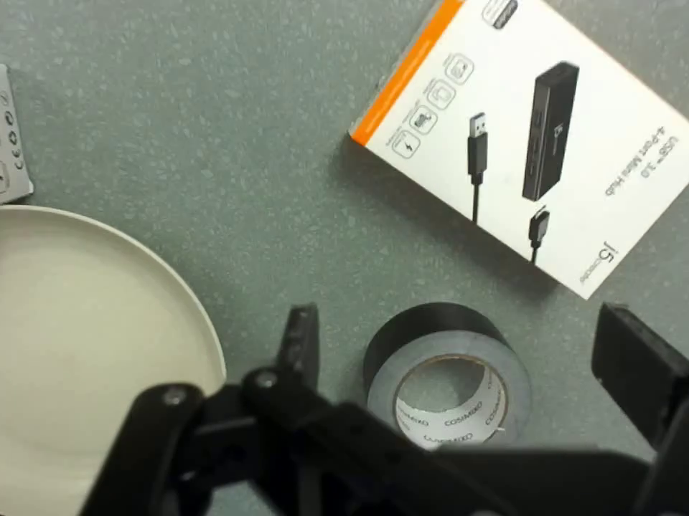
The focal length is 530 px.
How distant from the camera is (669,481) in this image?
0.076m

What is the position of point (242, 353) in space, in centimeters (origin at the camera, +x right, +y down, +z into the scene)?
(-7.9, 7.5, 41.0)

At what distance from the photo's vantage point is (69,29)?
1.124 ft

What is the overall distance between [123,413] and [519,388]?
0.301 meters

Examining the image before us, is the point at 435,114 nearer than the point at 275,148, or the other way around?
the point at 435,114

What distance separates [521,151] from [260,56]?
0.179 meters

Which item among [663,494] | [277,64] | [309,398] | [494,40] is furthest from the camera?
[277,64]

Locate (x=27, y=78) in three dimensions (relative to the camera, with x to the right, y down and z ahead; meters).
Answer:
(-0.208, -0.118, 0.351)

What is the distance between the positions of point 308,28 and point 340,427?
31.1 centimetres

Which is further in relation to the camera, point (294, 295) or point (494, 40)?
point (294, 295)

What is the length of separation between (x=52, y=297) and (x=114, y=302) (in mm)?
44

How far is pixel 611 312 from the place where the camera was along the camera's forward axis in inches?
5.90

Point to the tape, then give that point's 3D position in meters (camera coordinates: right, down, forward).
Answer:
(435, 322), at (0.063, 0.045, 0.366)

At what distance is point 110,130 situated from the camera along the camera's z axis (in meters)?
0.361

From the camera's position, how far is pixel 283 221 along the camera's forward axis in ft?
1.248

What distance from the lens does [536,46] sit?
308mm

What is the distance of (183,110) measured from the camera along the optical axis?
1.175ft

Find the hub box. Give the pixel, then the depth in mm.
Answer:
(594,128), 321 mm

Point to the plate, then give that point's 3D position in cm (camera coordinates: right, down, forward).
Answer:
(49,336), at (-22.1, 5.9, 39.7)

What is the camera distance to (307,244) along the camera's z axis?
0.385 m
